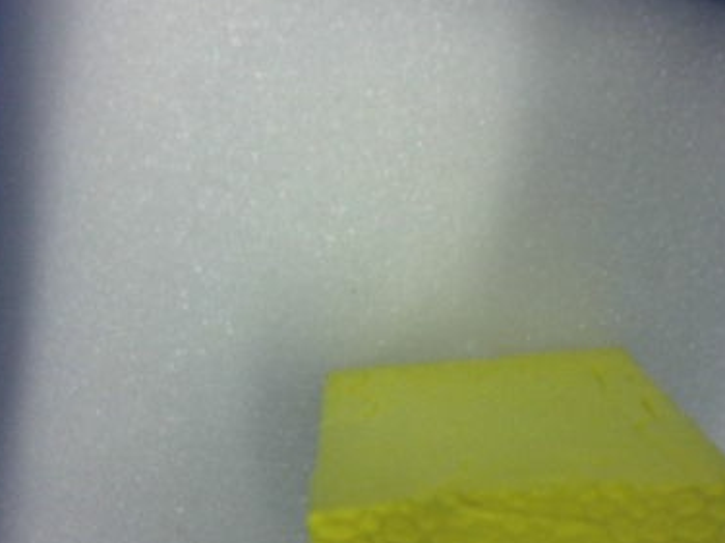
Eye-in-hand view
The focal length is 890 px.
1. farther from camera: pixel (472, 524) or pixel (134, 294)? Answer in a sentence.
That's pixel (134, 294).
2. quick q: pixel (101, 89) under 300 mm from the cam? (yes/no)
yes
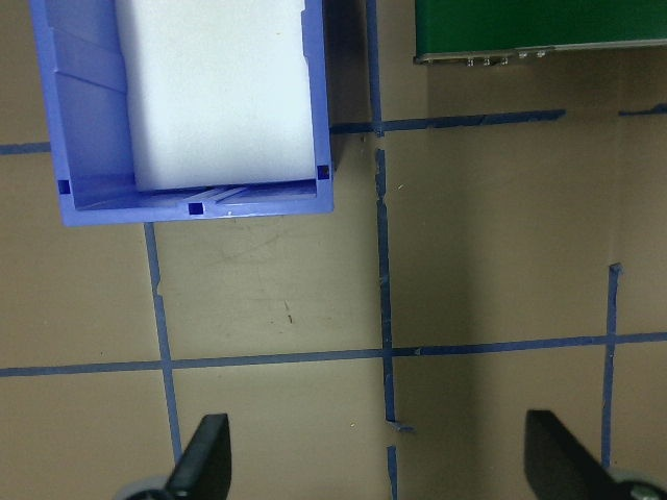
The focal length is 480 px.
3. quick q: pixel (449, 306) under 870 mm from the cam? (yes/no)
yes
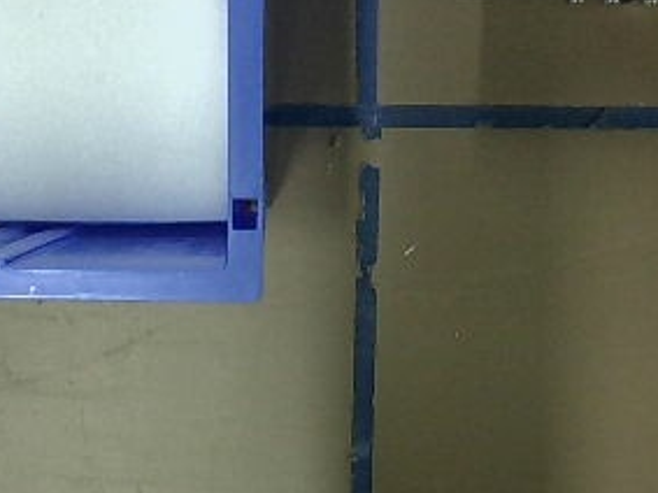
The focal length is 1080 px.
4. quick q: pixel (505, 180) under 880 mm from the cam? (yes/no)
yes
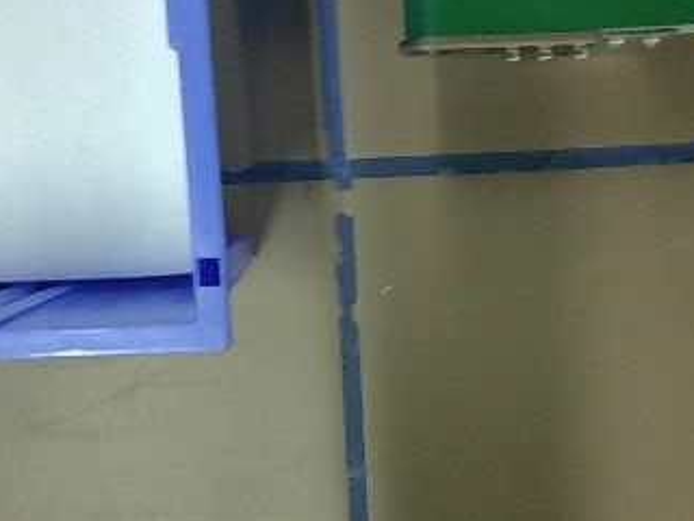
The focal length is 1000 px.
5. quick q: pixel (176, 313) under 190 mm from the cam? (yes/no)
no
